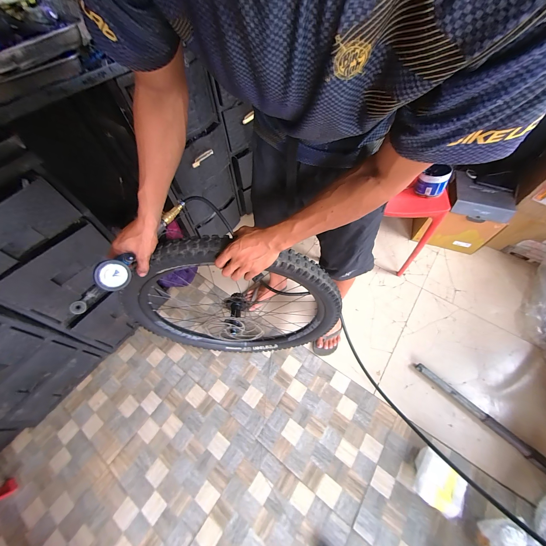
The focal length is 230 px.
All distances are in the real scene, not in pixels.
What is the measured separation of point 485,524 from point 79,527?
1326mm

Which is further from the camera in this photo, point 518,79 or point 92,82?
point 92,82

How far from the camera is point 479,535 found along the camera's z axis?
0.704 meters

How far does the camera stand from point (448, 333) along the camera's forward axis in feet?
3.430

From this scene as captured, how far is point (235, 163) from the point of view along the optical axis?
1208mm

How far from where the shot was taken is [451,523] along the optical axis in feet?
2.430

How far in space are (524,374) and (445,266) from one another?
559 mm

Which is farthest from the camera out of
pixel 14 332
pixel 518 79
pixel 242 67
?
pixel 14 332

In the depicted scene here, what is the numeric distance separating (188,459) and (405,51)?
1.180 metres

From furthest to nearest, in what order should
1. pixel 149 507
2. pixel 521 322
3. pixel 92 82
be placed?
pixel 521 322
pixel 149 507
pixel 92 82

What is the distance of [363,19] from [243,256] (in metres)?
0.361

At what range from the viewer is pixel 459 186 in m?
1.109

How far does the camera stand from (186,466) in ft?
2.789

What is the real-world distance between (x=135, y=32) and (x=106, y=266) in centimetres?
35.6

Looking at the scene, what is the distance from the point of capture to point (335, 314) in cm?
72.1

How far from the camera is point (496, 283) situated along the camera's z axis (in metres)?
1.188

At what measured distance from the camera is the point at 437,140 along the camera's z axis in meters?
0.236

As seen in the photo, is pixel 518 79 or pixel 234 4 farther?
pixel 234 4

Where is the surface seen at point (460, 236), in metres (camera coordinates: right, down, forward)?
(0.963, -0.189, 1.180)

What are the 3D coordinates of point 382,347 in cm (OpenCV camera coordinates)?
(49.6, 33.8, 104.0)

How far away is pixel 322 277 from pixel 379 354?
65.4 cm

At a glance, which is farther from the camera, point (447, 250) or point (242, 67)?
point (447, 250)

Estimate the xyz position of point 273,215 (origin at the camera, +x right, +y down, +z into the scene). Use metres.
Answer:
(0.001, -0.168, 0.668)
